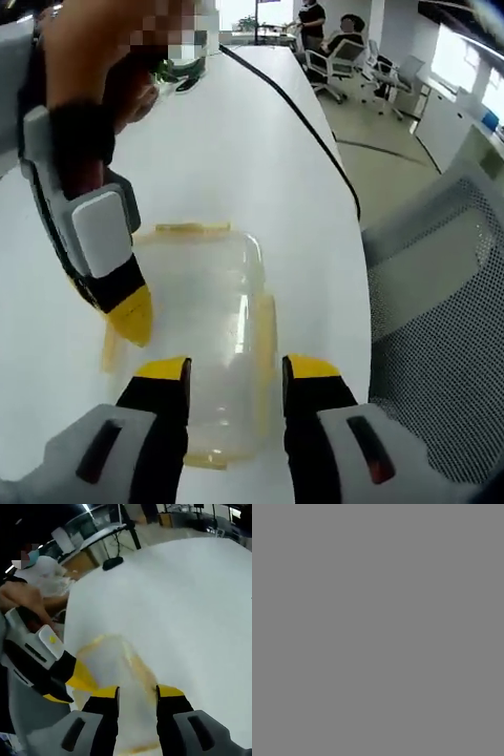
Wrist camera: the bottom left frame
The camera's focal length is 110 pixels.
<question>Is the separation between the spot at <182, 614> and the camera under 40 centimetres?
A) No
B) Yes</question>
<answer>B) Yes</answer>
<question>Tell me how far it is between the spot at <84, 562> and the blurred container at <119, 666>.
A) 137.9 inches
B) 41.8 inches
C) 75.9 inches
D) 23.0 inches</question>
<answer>C) 75.9 inches</answer>
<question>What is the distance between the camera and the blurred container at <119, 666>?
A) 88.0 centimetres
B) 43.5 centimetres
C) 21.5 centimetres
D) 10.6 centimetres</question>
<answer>C) 21.5 centimetres</answer>
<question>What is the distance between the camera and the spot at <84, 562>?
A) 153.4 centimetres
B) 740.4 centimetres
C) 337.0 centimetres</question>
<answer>A) 153.4 centimetres</answer>
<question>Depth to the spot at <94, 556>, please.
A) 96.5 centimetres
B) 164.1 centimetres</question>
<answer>B) 164.1 centimetres</answer>
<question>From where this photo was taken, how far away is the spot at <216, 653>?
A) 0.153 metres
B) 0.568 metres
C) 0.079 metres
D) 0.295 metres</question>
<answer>A) 0.153 metres</answer>
